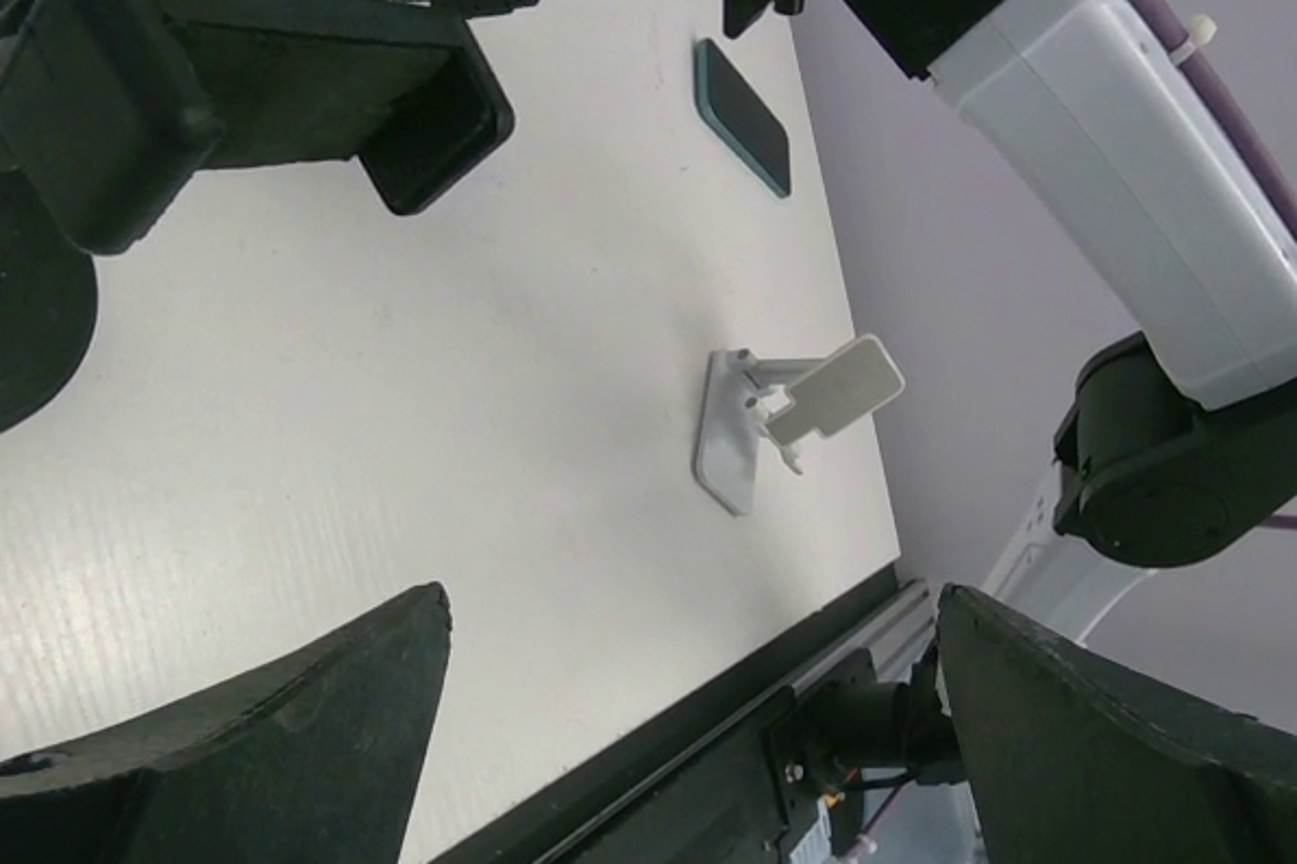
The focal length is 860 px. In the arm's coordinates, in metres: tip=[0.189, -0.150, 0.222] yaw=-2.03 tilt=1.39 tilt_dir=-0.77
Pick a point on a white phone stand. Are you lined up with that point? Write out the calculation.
White phone stand: pixel (784, 414)
Where the gripper would land if lowered straight down: (101, 677)
Offset right in the image ≈ 0.348 m
Offset up in the image ≈ 0.205 m
Image right, in the arm's axes = (cos(yaw), sin(yaw)) = (cos(-2.03), sin(-2.03)) = (-0.443, -0.896)
Image up, in the arm's axes = (-sin(yaw), cos(yaw)) = (0.896, -0.443)
Move = offset right × image right + offset up × image up = 0.348 × (-0.443, -0.896) + 0.205 × (0.896, -0.443) = (0.030, -0.403) m
Target = tip + move = (0.189, -0.150) + (0.030, -0.403) = (0.219, -0.553) m
Length of the move = √(0.030² + (-0.403)²) = 0.404 m
Lined up (within 0.02 m)? 0.404 ≥ 0.02, so no
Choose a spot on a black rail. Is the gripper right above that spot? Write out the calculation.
Black rail: pixel (656, 819)
Where the gripper would land if lowered straight down: (101, 677)
Offset right in the image ≈ 0.287 m
Offset up in the image ≈ -0.048 m
Image right, in the arm's axes = (cos(yaw), sin(yaw)) = (cos(-2.03), sin(-2.03)) = (-0.443, -0.896)
Image up, in the arm's axes = (-sin(yaw), cos(yaw)) = (0.896, -0.443)
Move = offset right × image right + offset up × image up = 0.287 × (-0.443, -0.896) + (-0.048) × (0.896, -0.443) = (-0.170, -0.236) m
Target = tip + move = (0.189, -0.150) + (-0.170, -0.236) = (0.019, -0.386) m
Length of the move = √((-0.170)² + (-0.236)²) = 0.291 m
Lined up (within 0.02 m)? 0.291 ≥ 0.02, so no
